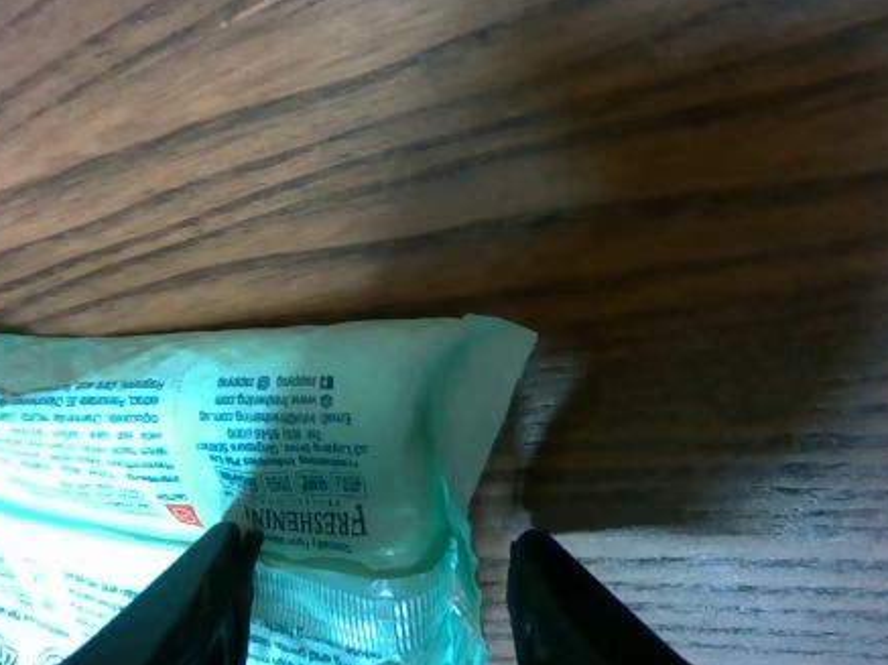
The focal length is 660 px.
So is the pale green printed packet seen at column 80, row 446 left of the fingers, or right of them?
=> left
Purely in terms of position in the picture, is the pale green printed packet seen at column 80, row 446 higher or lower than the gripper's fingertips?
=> higher
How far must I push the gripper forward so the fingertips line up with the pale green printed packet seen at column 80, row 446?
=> 0.5 inches
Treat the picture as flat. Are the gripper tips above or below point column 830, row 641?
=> above
